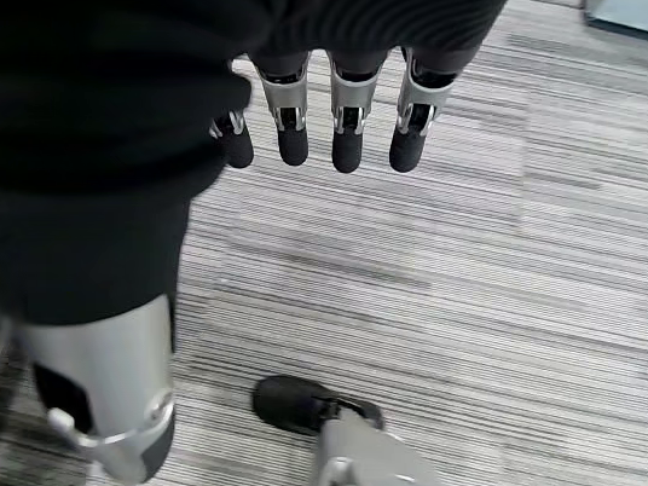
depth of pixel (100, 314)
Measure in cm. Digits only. 6.3
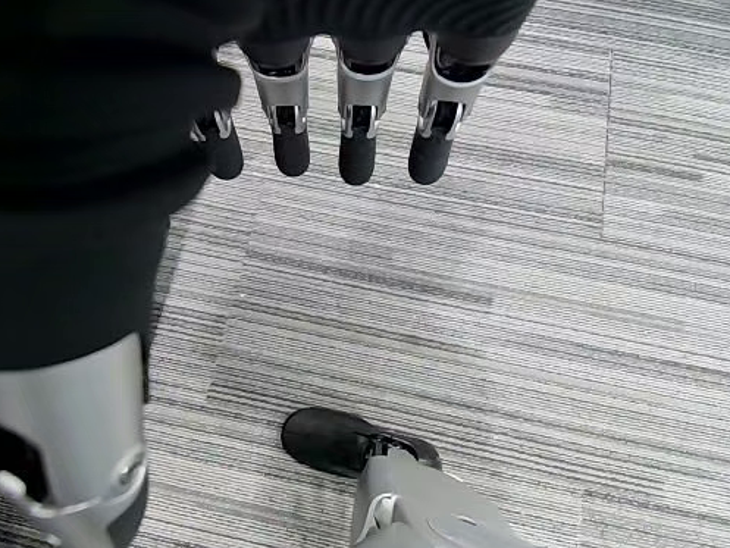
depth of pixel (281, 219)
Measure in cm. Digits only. 61.4
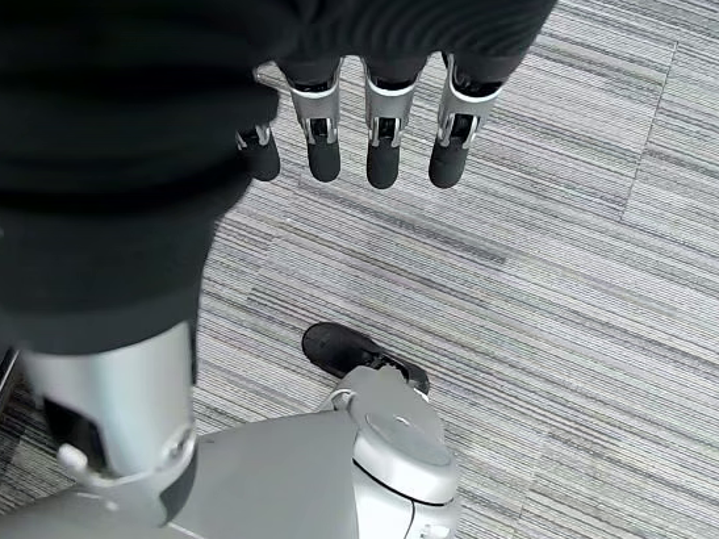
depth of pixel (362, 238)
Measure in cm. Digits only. 60.2
